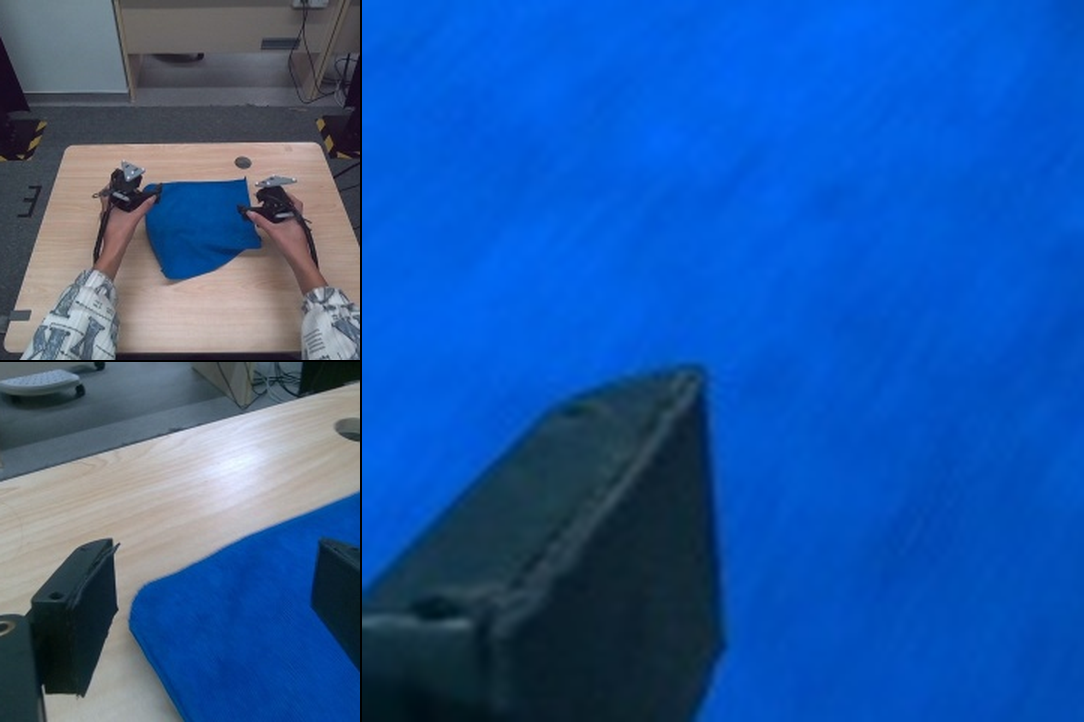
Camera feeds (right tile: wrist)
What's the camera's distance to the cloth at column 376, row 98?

213 mm

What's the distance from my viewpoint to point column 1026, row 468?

158 mm

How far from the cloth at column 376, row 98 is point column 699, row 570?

138 mm

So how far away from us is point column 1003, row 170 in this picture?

183 mm

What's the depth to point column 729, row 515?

164 mm

